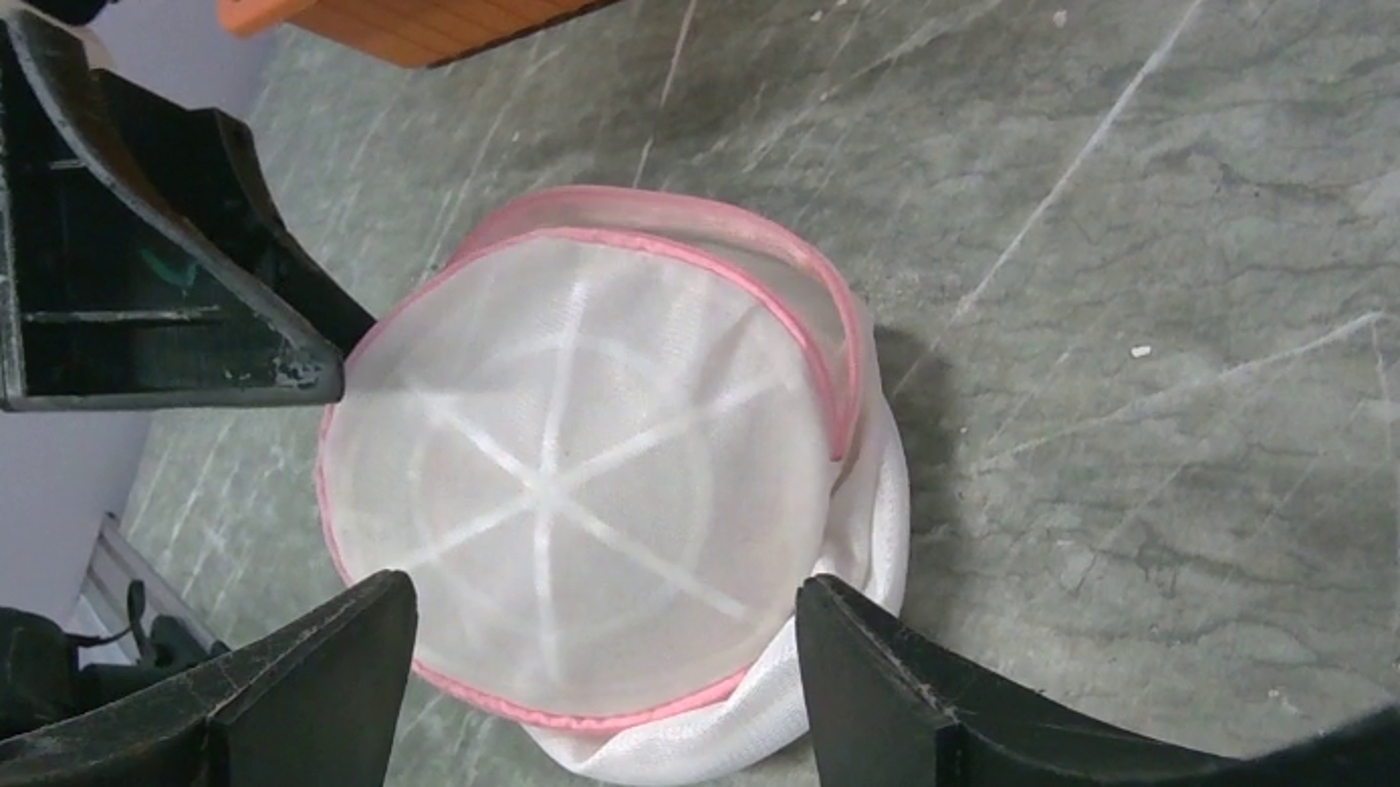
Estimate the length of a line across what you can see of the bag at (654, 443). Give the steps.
True size ≈ 16.8 cm
Endpoints: (460, 697), (808, 242)
Apparent size = √((808 - 460)² + (697 - 242)²) = 573 px
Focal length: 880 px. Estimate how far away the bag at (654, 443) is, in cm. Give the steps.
Distance from the camera = focal length · true size / apparent size = 880 · 16.8 / 573 = 25.8 cm
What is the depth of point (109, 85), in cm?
25.3
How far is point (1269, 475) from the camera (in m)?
0.197
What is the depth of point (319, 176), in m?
0.594
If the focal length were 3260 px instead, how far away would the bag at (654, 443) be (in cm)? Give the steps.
Distance from the camera = focal length · true size / apparent size = 3260 · 16.8 / 573 = 95.6 cm
